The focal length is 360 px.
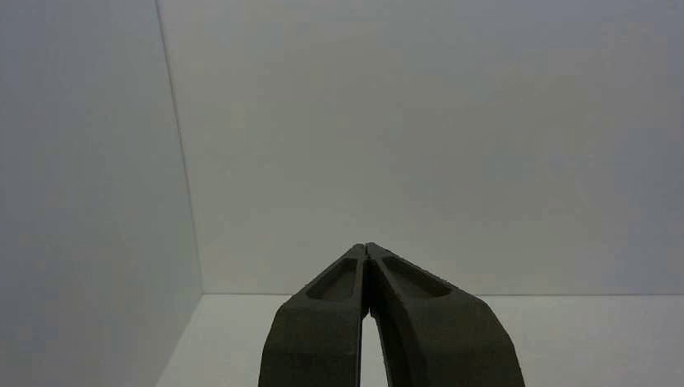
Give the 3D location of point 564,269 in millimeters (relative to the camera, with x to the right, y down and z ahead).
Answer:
(412, 142, 657)

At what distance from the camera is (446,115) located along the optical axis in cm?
54.7

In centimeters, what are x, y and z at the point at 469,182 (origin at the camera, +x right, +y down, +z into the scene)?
(20.9, -1.8, 58.8)

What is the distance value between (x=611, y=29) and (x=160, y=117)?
669mm

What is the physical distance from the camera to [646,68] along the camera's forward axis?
0.519m

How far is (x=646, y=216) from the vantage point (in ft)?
2.008

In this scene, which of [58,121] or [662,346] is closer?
[58,121]

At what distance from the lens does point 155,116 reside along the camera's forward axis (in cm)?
53.6

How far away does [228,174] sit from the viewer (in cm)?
60.7

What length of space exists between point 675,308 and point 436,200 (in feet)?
1.621

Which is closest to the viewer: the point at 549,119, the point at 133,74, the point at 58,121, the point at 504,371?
the point at 504,371

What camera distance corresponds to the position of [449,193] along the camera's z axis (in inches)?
23.44

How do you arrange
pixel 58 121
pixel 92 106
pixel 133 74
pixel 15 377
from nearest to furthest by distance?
pixel 15 377 → pixel 58 121 → pixel 92 106 → pixel 133 74

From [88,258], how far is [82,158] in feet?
0.386

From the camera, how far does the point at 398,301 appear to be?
8.8cm

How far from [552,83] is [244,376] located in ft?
2.076

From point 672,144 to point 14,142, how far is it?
2.804ft

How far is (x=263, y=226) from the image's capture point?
0.640m

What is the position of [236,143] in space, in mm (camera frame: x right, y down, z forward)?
(-172, -82, 587)

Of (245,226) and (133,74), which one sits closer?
(133,74)

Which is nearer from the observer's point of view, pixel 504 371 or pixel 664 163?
pixel 504 371

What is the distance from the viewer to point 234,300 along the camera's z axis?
0.677m

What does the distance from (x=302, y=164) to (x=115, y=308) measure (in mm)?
330
